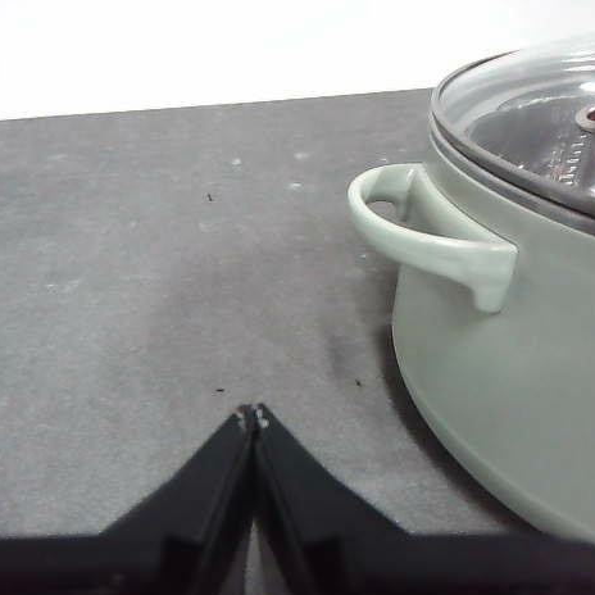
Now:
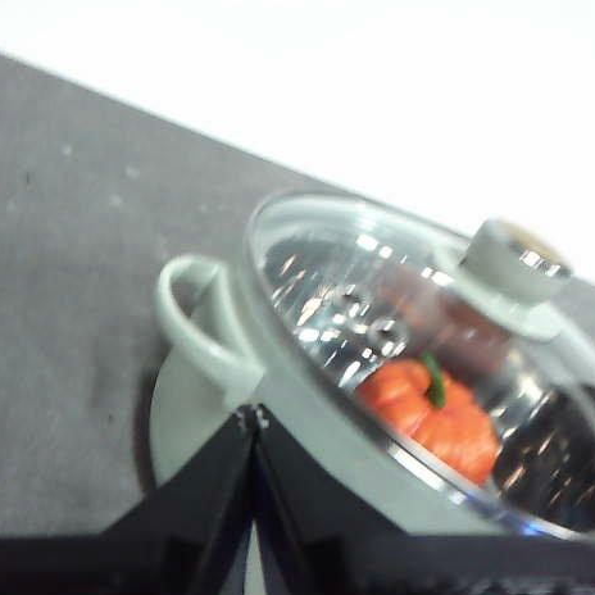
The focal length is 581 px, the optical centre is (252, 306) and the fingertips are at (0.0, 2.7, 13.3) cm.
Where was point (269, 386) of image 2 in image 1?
[532, 261]
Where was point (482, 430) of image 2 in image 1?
out of view
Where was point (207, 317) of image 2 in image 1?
[420, 223]
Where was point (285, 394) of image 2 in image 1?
[561, 261]
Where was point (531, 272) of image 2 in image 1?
out of view
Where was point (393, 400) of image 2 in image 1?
out of view
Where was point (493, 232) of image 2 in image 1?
out of view
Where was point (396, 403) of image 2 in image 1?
out of view
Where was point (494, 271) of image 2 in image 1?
out of view
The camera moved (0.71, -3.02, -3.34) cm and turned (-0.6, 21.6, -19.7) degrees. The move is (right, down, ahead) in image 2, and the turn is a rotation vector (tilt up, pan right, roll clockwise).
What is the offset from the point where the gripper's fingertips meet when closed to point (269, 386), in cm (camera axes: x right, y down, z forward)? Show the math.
Match in image 1: (532, 261)
Lens distortion: small
Without the rotation = (532, 261) rotated by (0.6, -21.6, 19.7) degrees = (298, 312)
Shift in y = 312 - 386 = -74 px
Pixels from centre = 312 - 306 = 6 px
Depth = (focal length · move down - pixels from centre · move ahead) / shift = (581 · (-3.02) - 6 · (-3.34)) / (-74) = (-1754.62 - (-20.04)) / (-74) = -1734.58 / (-74) = 23.4 cm
Right of the camera = (x - centre x) · depth / focal length = (269 - 252) · 23.4 / 581 = 0.7 cm
Down from the camera = (y - centre y) · depth / focal length = (386 - 306) · 23.4 / 581 = 3.2 cm
Offset = (right, down, depth) - fingertips = (0.7, 3.2, 23.4) - (0.0, 2.7, 13.3) = (0.7, 0.5, 10.1) cm
Between the fingers? no
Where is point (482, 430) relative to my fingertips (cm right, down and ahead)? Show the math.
Match in image 1: out of view, so can't triangulate
Depth ≈ 30.4 cm
Right of the camera = (x - centre x) · depth / focal length = (482 - 252) · 30.4 / 581 = 12.0 cm
Down from the camera = (y - centre y) · depth / focal length = (430 - 306) · 30.4 / 581 = 6.5 cm
Offset = (right, down, depth) - fingertips = (12.0, 6.5, 30.4) - (0.0, 2.7, 13.3) = (12.0, 3.8, 17.1) cm
Between the fingers? no
